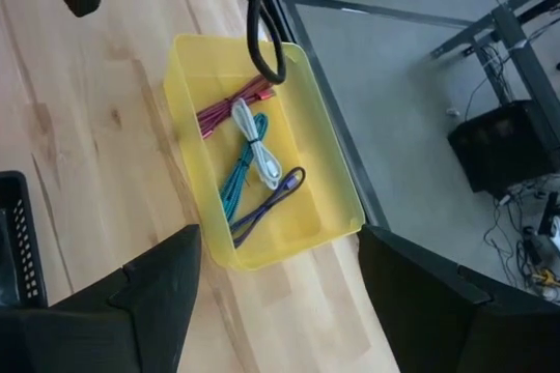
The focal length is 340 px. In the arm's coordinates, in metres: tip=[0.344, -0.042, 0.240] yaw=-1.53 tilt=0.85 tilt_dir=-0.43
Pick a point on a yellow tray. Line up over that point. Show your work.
Yellow tray: at (334, 187)
Going straight down, the gripper lands at: (143, 293)
Offset right in the image ≈ 0.224 m
Offset up in the image ≈ 0.141 m
Image right, in the arm's axes = (cos(yaw), sin(yaw)) = (cos(-1.53), sin(-1.53)) = (0.041, -0.999)
Image up, in the arm's axes = (-sin(yaw), cos(yaw)) = (0.999, 0.041)
Move = offset right * image right + offset up * image up = 0.224 * (0.041, -0.999) + 0.141 * (0.999, 0.041) = (0.150, -0.218) m
Target = tip + move = (0.344, -0.042) + (0.150, -0.218) = (0.494, -0.260) m
Distance to move = sqrt(0.150^2 + (-0.218)^2) = 0.265 m
Already lined up (within 0.02 m)? 0.265 >= 0.02, so no
